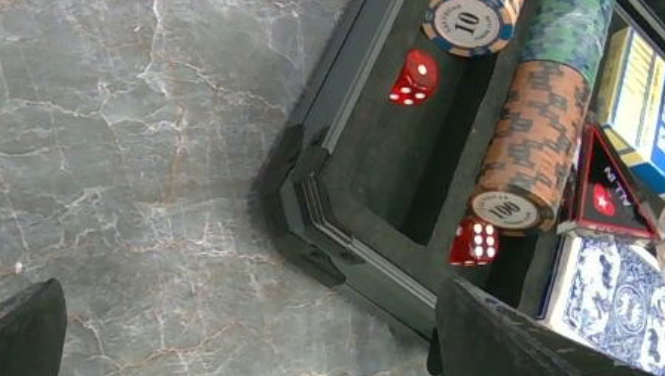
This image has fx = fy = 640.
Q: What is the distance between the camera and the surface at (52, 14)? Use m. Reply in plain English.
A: In camera coordinates, the surface at (52, 14) has a depth of 0.236 metres.
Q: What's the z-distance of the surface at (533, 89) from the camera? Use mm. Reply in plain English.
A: The distance between the lens and the surface at (533, 89) is 289 millimetres.
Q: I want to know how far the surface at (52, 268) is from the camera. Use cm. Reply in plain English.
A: In camera coordinates, the surface at (52, 268) has a depth of 21.7 centimetres.
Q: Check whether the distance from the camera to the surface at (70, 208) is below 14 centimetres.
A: Nope
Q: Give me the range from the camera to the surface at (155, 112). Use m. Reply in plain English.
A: Looking through the camera, the surface at (155, 112) is about 0.252 metres away.
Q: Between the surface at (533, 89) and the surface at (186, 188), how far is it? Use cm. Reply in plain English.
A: The distance from the surface at (186, 188) to the surface at (533, 89) is 15.4 centimetres.
